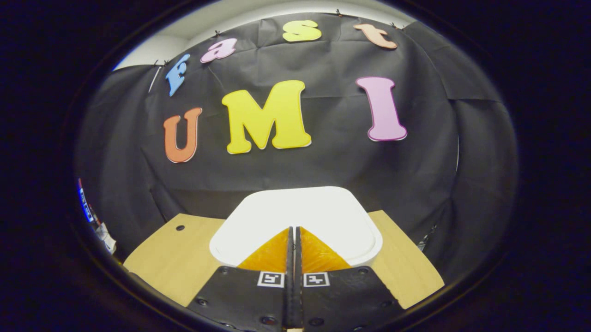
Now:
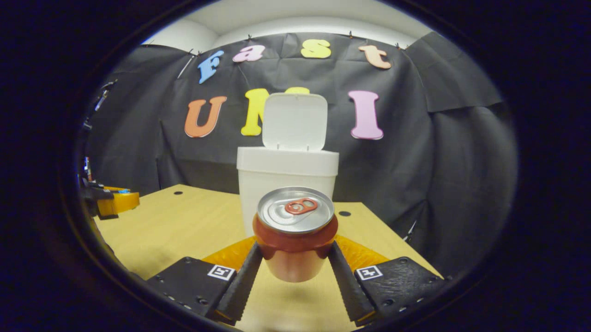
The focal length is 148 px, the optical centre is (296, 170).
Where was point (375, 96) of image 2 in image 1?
[389, 82]
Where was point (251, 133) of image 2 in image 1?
[240, 150]
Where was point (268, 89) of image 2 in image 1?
[250, 89]
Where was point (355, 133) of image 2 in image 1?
[374, 135]
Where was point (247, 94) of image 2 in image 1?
[224, 100]
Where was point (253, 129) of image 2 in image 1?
[240, 145]
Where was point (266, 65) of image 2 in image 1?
[241, 59]
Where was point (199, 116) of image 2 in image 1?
[177, 136]
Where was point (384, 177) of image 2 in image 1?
[408, 182]
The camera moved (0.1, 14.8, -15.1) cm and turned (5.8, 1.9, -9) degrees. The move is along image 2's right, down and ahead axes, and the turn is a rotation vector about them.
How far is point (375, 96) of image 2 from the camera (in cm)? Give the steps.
Match in image 1: (389, 82)
Lens distortion: too large to triangulate
Estimated depth ~ 60.4 cm
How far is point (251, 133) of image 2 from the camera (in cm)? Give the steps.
Match in image 1: (240, 150)
Lens distortion: too large to triangulate
Estimated depth ~ 72.1 cm
